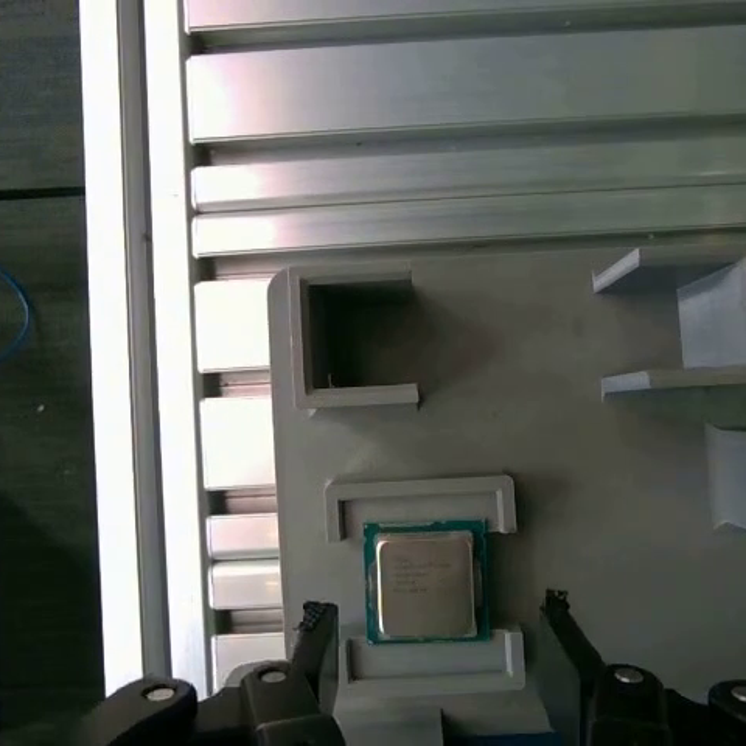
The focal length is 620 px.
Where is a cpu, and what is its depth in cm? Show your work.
Position in the image: (426, 580)
Edges: (366, 582), (487, 580)
Apparent size = √((487 - 366)² + (582 - 580)²) = 121 px
True size ≈ 3.7 cm
Distance from the camera = focal length · true size / apparent size = 620 · 3.7 / 121 = 19.0 cm
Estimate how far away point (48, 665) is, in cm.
104.2
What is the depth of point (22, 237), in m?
1.09
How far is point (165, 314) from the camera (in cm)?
21.0
